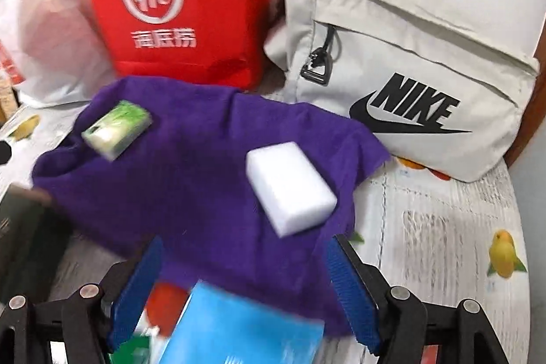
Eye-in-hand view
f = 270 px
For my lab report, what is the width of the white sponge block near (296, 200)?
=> ~6 cm
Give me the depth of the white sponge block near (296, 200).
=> ~21 cm
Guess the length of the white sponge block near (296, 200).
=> ~8 cm
